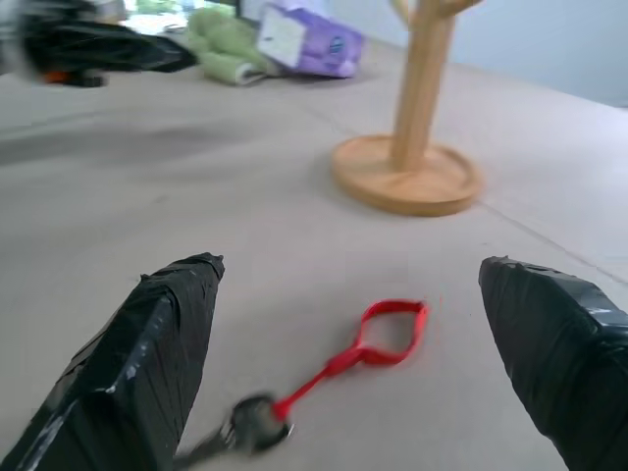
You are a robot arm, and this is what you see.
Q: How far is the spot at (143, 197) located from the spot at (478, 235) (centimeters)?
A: 23.9
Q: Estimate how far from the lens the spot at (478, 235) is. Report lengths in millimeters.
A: 260
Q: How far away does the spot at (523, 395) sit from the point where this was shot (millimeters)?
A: 80
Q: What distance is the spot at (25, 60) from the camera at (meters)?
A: 0.299
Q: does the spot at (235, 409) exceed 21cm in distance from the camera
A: no
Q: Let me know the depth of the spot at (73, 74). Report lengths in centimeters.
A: 31.7
